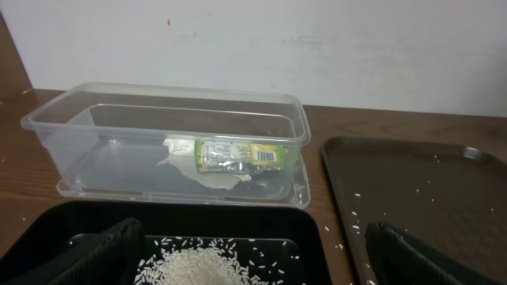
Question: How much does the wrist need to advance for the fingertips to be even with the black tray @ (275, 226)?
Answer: approximately 5 inches

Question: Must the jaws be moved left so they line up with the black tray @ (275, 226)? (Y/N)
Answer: N

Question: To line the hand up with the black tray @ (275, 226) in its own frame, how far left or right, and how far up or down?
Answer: 1 inch right; 5 inches down

